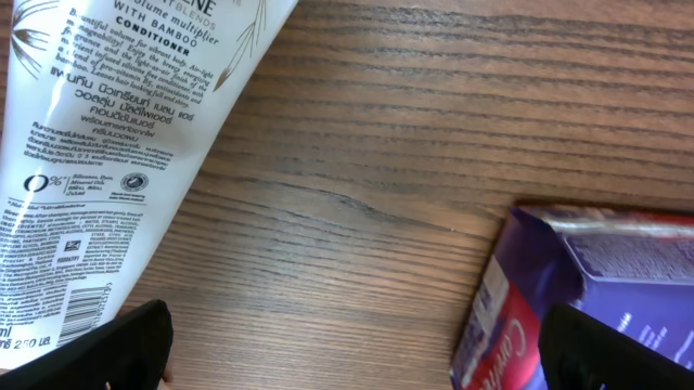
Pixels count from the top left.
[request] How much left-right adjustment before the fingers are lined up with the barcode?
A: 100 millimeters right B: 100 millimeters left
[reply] B: 100 millimeters left
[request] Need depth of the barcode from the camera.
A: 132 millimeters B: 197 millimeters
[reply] A: 132 millimeters
